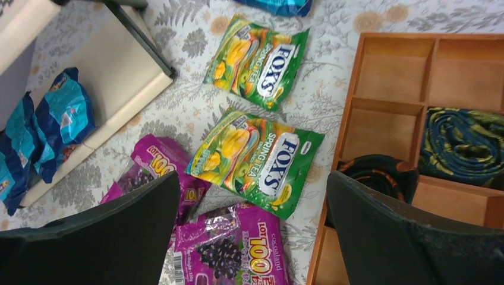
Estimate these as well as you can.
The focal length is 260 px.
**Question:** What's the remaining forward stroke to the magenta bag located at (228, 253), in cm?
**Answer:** The magenta bag located at (228, 253) is 3 centimeters ahead.

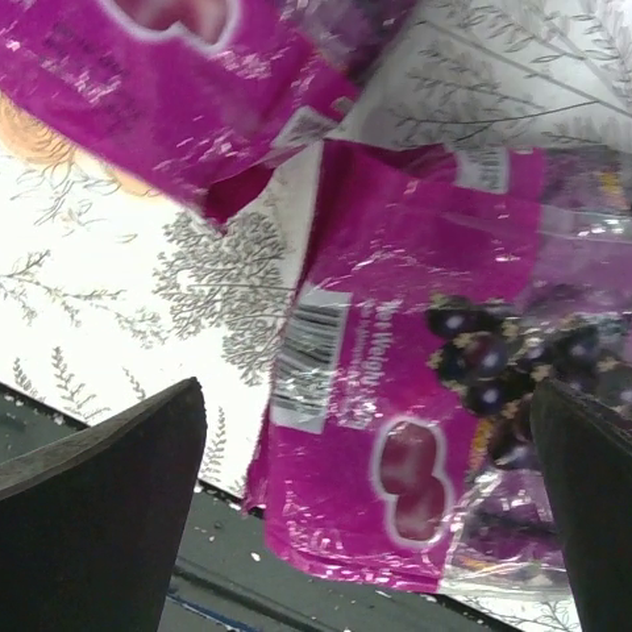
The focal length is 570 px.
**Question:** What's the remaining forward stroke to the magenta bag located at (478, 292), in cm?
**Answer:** The magenta bag located at (478, 292) is 3 centimeters ahead.

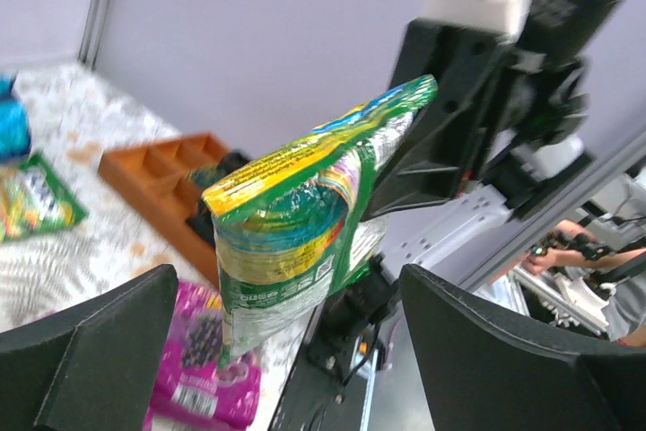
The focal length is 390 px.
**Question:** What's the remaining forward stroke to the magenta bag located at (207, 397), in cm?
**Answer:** The magenta bag located at (207, 397) is 3 centimeters ahead.

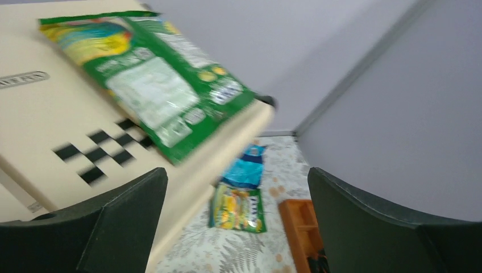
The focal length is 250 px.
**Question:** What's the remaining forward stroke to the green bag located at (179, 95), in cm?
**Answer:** The green bag located at (179, 95) is 9 centimeters ahead.

